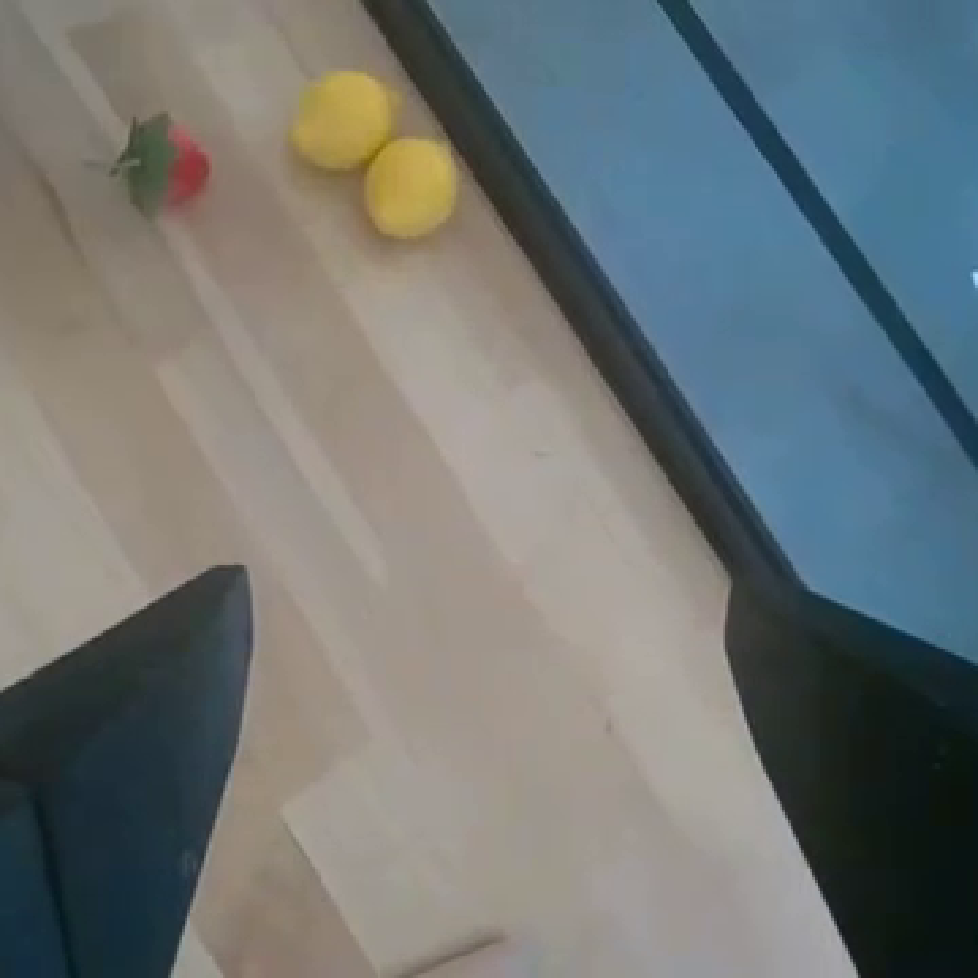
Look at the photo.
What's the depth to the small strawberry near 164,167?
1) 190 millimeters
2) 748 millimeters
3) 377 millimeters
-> 3
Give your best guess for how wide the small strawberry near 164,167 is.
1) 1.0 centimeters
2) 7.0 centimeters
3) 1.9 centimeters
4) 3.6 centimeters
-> 4
